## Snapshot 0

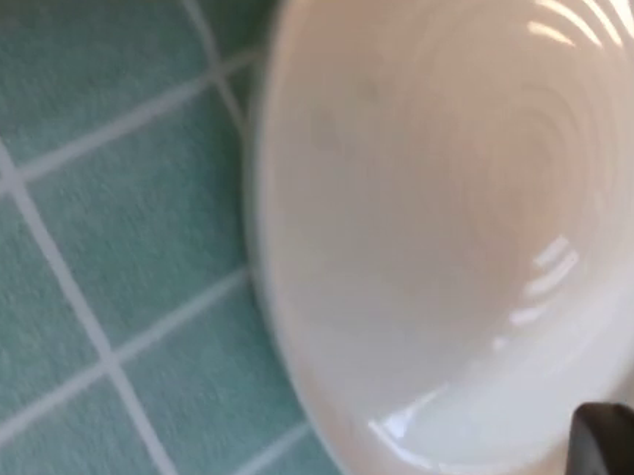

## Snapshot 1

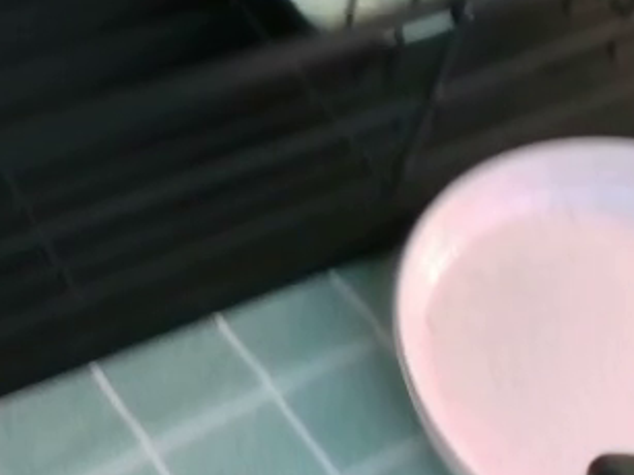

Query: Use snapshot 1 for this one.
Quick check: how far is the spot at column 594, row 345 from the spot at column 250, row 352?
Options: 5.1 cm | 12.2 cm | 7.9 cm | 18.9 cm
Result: 12.2 cm
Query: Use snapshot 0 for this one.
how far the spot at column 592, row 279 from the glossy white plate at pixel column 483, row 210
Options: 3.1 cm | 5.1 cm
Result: 5.1 cm
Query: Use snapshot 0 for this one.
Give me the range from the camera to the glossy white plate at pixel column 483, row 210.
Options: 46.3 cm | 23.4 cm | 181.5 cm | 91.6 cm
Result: 23.4 cm
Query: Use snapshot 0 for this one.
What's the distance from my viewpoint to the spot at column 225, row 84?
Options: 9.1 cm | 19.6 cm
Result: 19.6 cm
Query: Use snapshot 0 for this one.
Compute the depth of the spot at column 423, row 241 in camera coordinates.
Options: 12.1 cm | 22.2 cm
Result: 22.2 cm
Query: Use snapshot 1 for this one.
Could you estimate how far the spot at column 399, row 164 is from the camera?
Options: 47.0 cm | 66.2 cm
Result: 47.0 cm
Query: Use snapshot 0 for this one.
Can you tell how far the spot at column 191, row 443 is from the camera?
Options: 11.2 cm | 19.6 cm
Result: 19.6 cm
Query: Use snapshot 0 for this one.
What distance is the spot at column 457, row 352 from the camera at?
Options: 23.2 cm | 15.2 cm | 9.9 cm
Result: 23.2 cm
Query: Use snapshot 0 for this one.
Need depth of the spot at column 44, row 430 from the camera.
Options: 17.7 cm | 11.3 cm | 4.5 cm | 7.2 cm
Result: 17.7 cm
